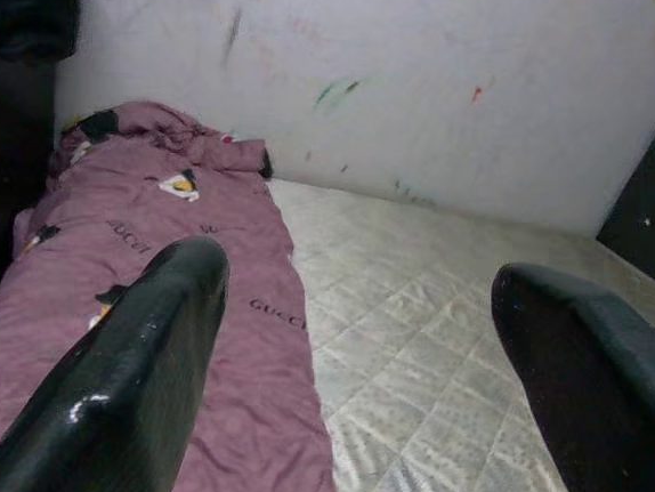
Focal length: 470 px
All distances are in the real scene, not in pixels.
the spot at (208, 138) → the spot at (552, 280) length: 1.221 m
closer to camera (the spot at (552, 280) vs the spot at (97, 250)): the spot at (552, 280)
the spot at (516, 449) or the spot at (208, 138) in front: the spot at (516, 449)
the spot at (365, 311) distance from viewpoint: 0.867 m
the spot at (280, 29) camera depth: 1.188 m
camera range to the spot at (357, 335): 0.797 m
